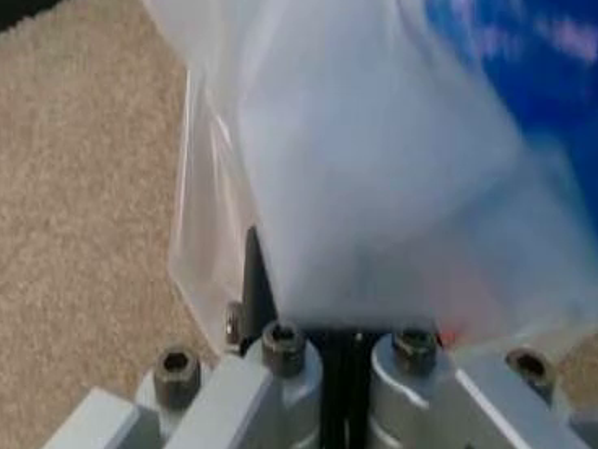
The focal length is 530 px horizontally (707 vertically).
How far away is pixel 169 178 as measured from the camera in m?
0.417

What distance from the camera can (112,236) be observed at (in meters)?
0.406

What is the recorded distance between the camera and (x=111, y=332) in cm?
38.0

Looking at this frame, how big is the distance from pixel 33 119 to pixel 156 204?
145 millimetres

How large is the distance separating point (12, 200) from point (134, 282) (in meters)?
0.132

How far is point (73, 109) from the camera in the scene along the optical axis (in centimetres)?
45.4

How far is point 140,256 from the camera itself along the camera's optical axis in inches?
15.64

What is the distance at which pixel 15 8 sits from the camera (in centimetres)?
48.8

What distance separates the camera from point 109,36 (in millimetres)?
477

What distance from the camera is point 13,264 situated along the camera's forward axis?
409mm

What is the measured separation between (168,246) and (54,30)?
226 mm

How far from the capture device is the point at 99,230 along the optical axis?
1.341ft

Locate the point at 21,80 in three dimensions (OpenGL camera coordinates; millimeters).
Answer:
(-258, 100, -474)

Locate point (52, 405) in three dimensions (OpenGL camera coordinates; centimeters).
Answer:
(-17.4, -9.6, -36.6)

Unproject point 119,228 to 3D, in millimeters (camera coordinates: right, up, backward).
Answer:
(-141, -2, -408)
